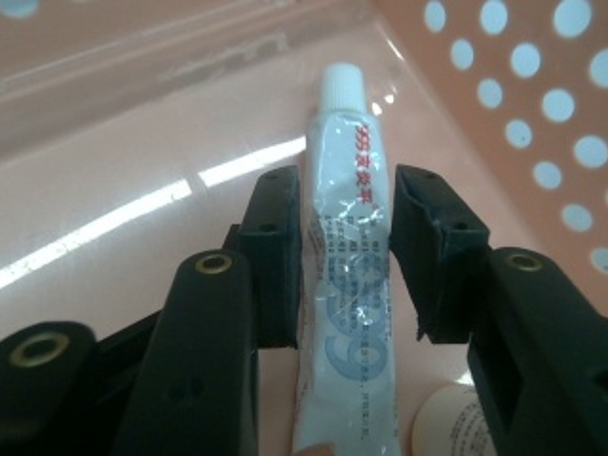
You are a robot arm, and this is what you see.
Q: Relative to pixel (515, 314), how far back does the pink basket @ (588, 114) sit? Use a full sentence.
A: The pink basket @ (588, 114) is more remote from the camera than pixel (515, 314) by 1.5 inches.
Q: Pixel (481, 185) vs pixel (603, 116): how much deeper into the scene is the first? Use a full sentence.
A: The distance from the camera to pixel (481, 185) exceeds that to pixel (603, 116) by 1.6 inches.
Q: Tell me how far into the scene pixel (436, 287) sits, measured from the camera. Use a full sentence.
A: In this image, the depth of pixel (436, 287) is roughly 3.1 inches.
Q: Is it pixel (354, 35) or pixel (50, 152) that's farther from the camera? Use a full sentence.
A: Measured from the camera, the farther of pixel (354, 35) and pixel (50, 152) is pixel (354, 35).
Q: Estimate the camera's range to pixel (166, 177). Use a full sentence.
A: In this image, the depth of pixel (166, 177) is roughly 4.8 inches.
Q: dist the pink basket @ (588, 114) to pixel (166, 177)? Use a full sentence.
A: In the real scene, the pink basket @ (588, 114) and pixel (166, 177) are separated by 4.5 inches, point to point.
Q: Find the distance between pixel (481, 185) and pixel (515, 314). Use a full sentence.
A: Between pixel (481, 185) and pixel (515, 314), the distance is 3.4 inches.
